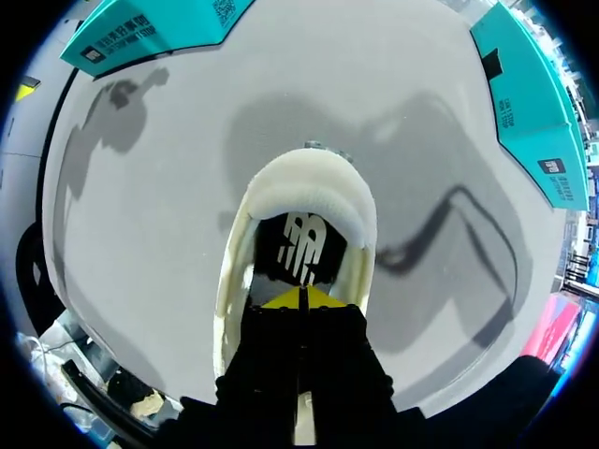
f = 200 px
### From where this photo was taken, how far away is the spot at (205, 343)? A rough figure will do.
roughly 18 cm

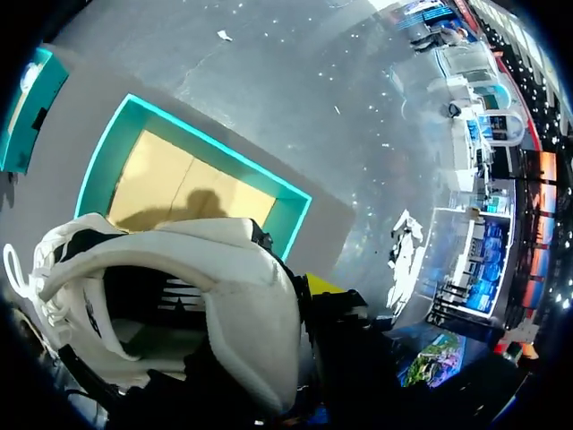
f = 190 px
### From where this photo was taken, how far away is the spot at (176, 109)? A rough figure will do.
roughly 33 cm

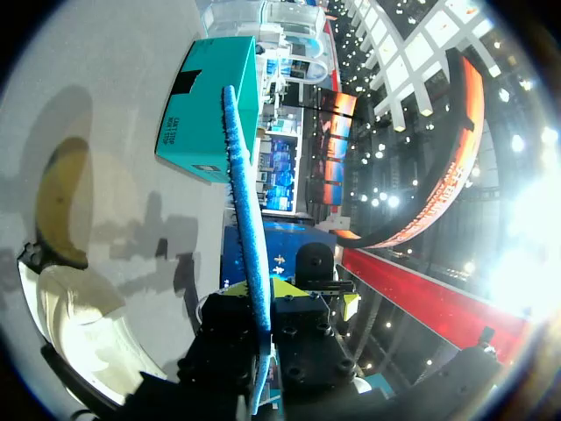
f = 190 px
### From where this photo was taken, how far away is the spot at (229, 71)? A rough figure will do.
roughly 27 cm

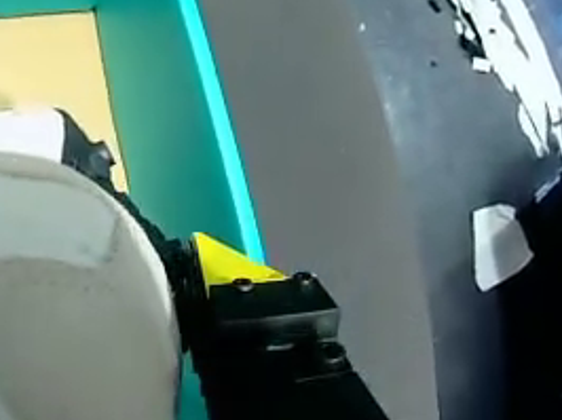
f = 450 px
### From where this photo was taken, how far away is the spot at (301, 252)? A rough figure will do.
roughly 38 cm

